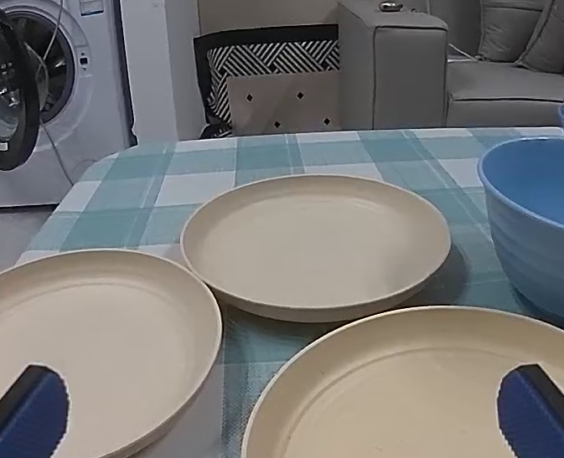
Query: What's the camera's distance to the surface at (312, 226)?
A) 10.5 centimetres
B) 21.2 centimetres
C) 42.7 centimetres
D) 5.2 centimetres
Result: C
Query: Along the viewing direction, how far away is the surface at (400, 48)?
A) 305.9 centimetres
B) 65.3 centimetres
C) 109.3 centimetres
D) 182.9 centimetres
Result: C
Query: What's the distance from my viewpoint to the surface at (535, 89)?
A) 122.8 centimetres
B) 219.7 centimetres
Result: A
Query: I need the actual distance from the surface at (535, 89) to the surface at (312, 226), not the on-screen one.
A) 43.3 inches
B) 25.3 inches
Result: A
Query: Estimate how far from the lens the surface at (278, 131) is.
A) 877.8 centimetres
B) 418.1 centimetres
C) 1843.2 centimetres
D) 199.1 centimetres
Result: D
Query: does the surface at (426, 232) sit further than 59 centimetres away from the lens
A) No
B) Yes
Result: A
